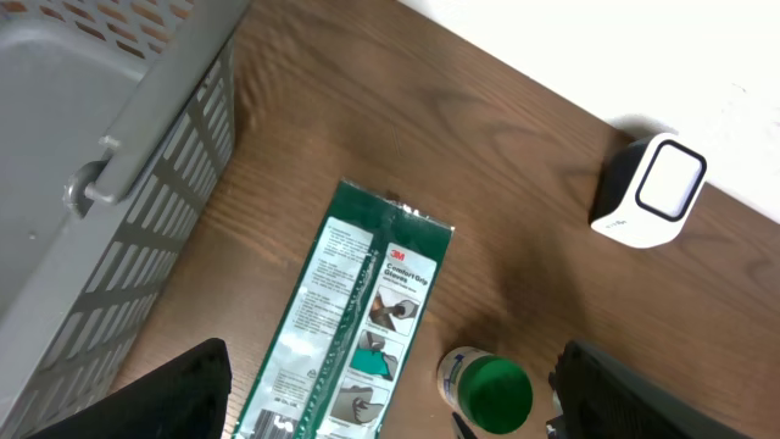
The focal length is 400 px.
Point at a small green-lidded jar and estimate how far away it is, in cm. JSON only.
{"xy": [483, 379], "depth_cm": 35.8}
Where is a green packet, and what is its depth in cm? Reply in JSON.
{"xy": [336, 355], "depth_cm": 39.4}
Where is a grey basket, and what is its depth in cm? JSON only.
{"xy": [88, 79], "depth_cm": 36.8}
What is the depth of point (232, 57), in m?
0.24
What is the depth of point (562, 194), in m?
0.51
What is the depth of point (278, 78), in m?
0.44
